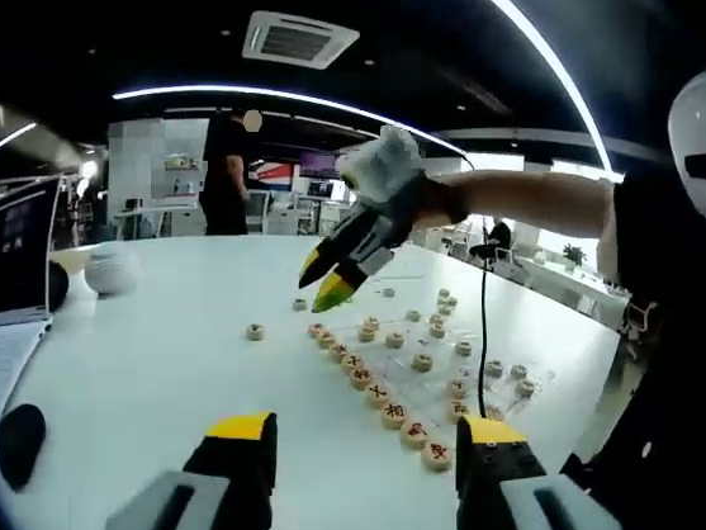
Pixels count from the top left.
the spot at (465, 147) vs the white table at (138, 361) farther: spot at (465, 147)
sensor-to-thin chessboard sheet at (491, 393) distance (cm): 26.6
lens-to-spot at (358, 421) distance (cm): 21.5
